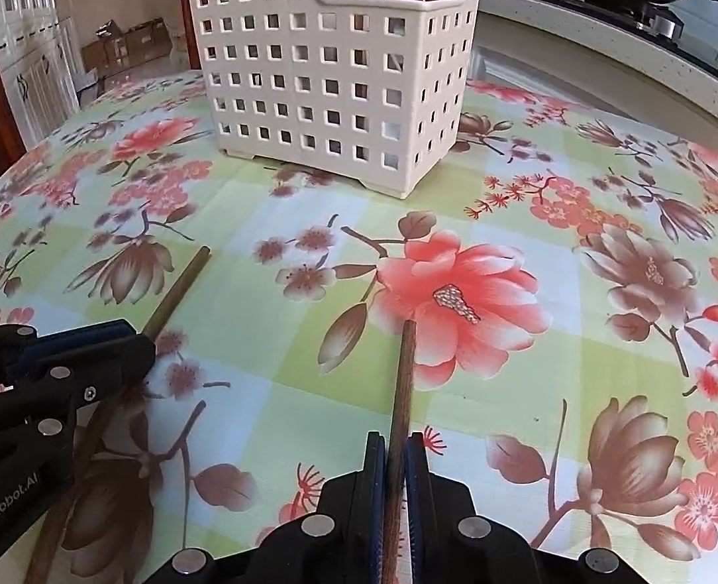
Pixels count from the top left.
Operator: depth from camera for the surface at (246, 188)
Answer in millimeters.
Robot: 233 millimeters.
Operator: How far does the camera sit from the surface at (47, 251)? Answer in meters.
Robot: 0.212 meters.
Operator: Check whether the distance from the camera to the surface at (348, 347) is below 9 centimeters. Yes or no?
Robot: No.
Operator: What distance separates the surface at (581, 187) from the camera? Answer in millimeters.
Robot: 238 millimeters.
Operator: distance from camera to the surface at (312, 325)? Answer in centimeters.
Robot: 16.3 centimeters.
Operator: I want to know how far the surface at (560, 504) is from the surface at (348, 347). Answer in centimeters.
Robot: 9.6 centimeters.
